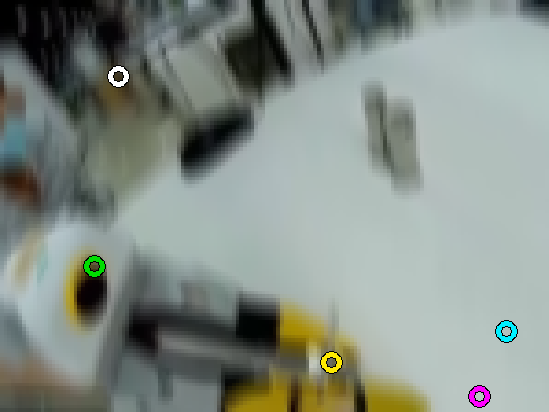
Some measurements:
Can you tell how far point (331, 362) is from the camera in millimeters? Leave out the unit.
105
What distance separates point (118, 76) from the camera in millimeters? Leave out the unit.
3770
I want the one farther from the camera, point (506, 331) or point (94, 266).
point (506, 331)
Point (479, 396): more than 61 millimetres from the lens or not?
yes
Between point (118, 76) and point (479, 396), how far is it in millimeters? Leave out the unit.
4987
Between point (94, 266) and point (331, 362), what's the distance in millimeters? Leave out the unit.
106
